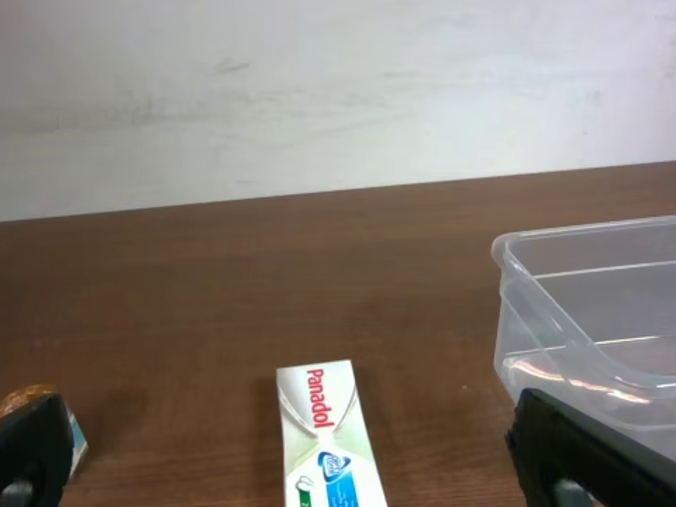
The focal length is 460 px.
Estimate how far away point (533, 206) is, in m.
0.538
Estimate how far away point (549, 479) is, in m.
0.083
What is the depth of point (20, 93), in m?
0.534
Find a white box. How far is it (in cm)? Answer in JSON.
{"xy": [330, 464], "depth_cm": 23.8}
